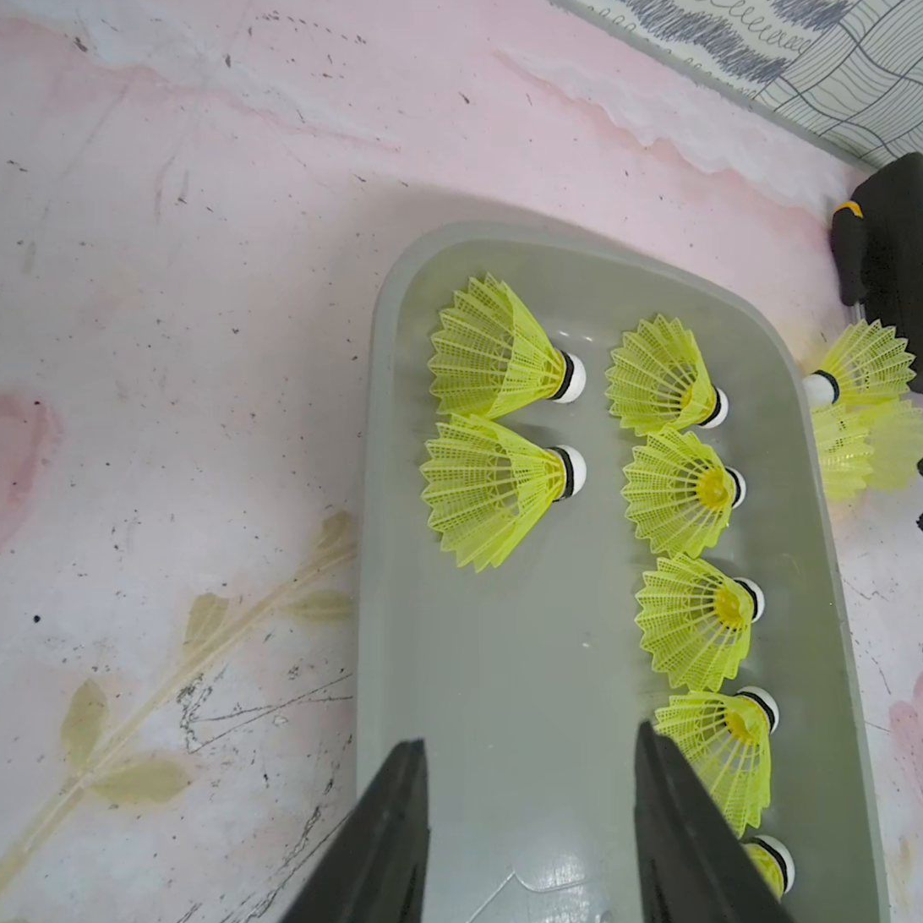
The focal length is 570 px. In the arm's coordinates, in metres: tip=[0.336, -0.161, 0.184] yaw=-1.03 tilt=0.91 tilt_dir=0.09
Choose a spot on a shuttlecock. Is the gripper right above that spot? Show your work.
Shuttlecock: at (497, 480)
Spot straight below the gripper: (371, 718)
Gap right in the image ≈ 0.050 m
Gap up in the image ≈ 0.085 m
Image right, in the arm's axes = (cos(yaw), sin(yaw)) = (cos(-1.03), sin(-1.03)) = (0.515, -0.857)
Image up, in the arm's axes = (-sin(yaw), cos(yaw)) = (0.857, 0.515)
Move = gap right × image right + gap up × image up = 0.050 × (0.515, -0.857) + 0.085 × (0.857, 0.515) = (0.099, 0.001) m
Goal = tip + move = (0.336, -0.161) + (0.099, 0.001) = (0.435, -0.160) m
Length of the move = √(0.099² + 0.001²) = 0.099 m
Lined up (within 0.02 m)? 0.099 ≥ 0.02, so no
